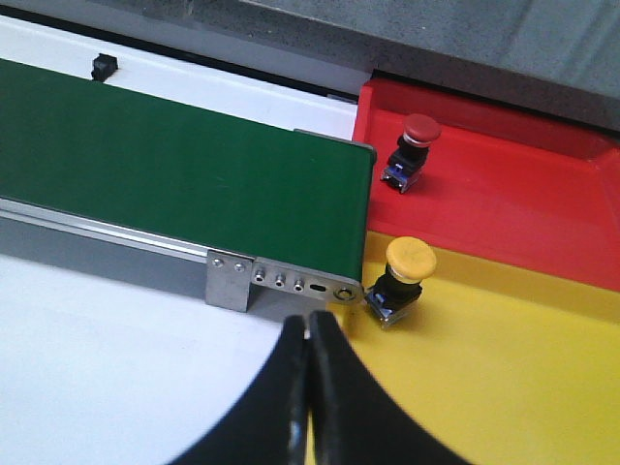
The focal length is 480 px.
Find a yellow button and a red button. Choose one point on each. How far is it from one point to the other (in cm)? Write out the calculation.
Yellow button: at (412, 261), depth ≈ 34.6 cm
Red button: at (422, 130), depth ≈ 45.5 cm
Difference in the image plane ≈ 12.0 cm
Depth difference = 45.5 − 34.6 = 10.9 cm
Total distance = √(difference in the image plane² + depth difference²) = √(12.0² + 10.9²) = 16.2 cm
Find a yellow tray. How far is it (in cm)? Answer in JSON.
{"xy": [502, 358], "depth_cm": 39.1}
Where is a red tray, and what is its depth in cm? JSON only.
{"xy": [517, 188], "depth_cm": 54.2}
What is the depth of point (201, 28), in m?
0.57
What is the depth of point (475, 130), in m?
0.60
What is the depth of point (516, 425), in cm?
35.6
